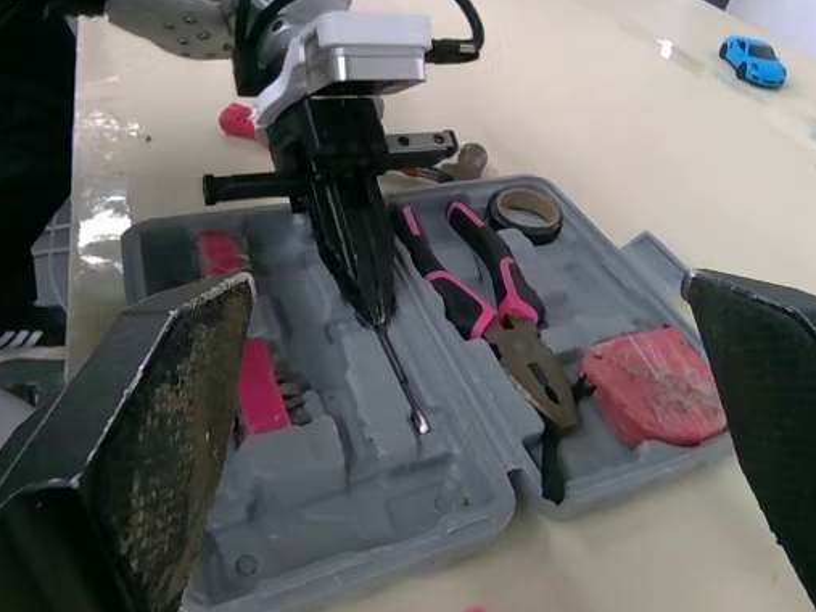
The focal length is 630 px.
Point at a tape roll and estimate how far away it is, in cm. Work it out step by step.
Pixel: (520, 211)
Edge pixels: (492, 199), (561, 226)
Size in the image = sqrt((561 - 492)**2 + (226 - 199)**2) = 74 px
True size ~ 4.1 cm
Depth = focal length * true size / size in the image = 630 * 4.1 / 74 = 34.9 cm
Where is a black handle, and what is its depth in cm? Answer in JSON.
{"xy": [240, 182], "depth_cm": 28.9}
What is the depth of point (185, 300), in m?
0.080
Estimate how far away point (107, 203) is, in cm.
34.9
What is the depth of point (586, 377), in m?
0.270
